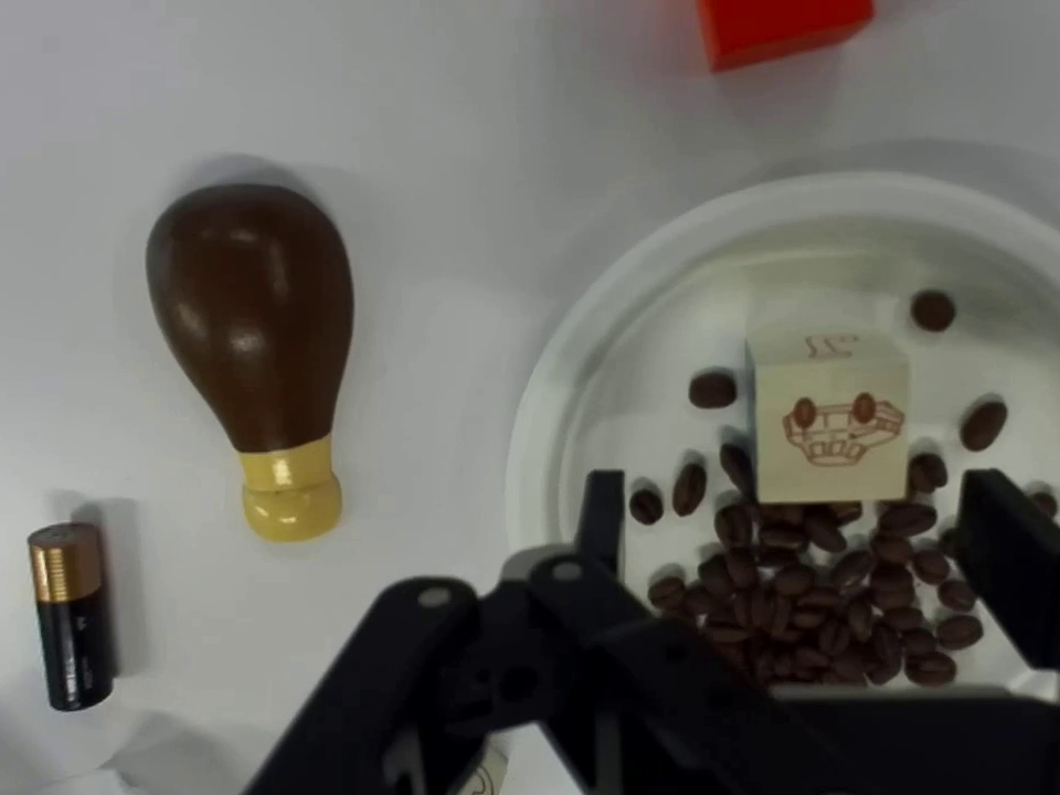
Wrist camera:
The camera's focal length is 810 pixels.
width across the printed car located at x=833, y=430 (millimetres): 12
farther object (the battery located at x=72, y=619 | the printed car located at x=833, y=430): battery
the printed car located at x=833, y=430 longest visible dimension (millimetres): 23
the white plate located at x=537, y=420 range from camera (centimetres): 18.6
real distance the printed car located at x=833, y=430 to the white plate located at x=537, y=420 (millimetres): 68
